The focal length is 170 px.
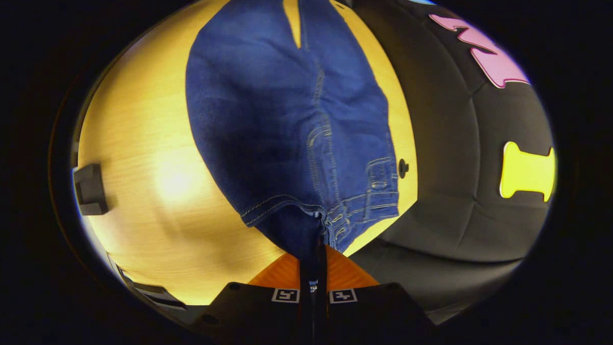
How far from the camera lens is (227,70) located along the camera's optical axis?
0.13 metres

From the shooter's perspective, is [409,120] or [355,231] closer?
[355,231]

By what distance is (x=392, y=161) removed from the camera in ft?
1.01

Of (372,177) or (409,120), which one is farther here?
(409,120)

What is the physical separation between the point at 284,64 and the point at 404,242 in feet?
2.46

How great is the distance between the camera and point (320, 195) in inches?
7.94

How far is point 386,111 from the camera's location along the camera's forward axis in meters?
0.31

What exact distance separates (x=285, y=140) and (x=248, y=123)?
47 mm

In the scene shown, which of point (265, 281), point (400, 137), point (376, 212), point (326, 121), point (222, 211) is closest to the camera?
point (265, 281)

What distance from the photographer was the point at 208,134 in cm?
13.3

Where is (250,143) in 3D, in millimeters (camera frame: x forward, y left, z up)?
(155, 57, 33)

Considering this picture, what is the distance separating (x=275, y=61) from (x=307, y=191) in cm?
19.1

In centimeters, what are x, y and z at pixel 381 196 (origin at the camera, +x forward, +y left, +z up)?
(27.9, -14.0, -5.1)

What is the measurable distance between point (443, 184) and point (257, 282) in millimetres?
621

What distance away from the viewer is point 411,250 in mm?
478

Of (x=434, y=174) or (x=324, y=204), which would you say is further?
(x=434, y=174)

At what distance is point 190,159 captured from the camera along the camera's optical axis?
0.13 m

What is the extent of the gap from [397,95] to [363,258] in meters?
0.66

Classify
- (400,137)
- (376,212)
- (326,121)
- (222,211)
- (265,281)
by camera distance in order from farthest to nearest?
(400,137), (376,212), (326,121), (222,211), (265,281)

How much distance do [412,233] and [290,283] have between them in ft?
2.15

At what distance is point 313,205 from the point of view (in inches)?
7.35

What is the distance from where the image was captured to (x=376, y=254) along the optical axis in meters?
0.50

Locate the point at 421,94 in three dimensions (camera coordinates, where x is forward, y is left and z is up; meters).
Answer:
(0.407, -0.406, 0.316)
